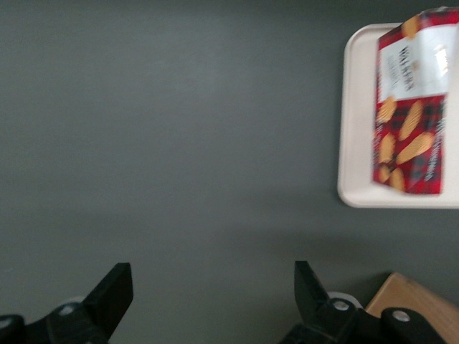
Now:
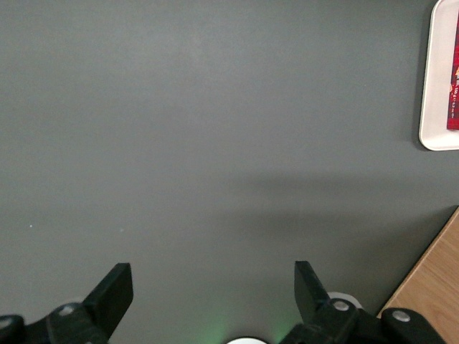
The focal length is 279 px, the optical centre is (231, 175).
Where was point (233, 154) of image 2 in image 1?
[127, 196]
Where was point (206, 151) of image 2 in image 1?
[97, 191]
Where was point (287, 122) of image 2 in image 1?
[186, 164]
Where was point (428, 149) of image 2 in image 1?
[348, 205]
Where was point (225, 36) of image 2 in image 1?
[117, 66]
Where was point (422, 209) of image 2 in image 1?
[347, 275]
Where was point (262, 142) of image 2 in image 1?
[159, 185]
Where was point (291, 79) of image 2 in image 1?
[190, 116]
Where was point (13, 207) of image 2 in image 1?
out of view
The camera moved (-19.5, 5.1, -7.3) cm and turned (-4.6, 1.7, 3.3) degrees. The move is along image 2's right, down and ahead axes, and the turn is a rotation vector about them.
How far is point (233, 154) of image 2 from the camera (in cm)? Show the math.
Same point in image 1: (127, 196)
Lens distortion: small
With the camera's turn undone = (127, 196) rotated by (4.6, -1.7, -3.3) degrees = (119, 180)
Shift in x = 119 − 233 = -114 px
Pixels from centre = 119 − 231 = -112 px
Depth = (focal length × move right − pixels from centre × move ahead) ÷ shift = (279 × (-19.5) − (-112) × (-7.3)) ÷ (-114) = (-5440.5 − 817.6) ÷ (-114) = -6258.1 ÷ (-114) = 54.9 cm
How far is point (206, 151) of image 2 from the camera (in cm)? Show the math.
Same point in image 1: (97, 191)
Lens distortion: small
With the camera's turn undone = (97, 191) rotated by (4.6, -1.7, -3.3) degrees = (88, 177)
Shift in x = 88 − 206 = -118 px
Pixels from centre = 88 − 231 = -143 px
Depth = (focal length × move right − pixels from centre × move ahead) ÷ shift = (279 × (-19.5) − (-143) × (-7.3)) ÷ (-118) = (-5440.5 − 1043.9) ÷ (-118) = -6484.4 ÷ (-118) = 55.0 cm
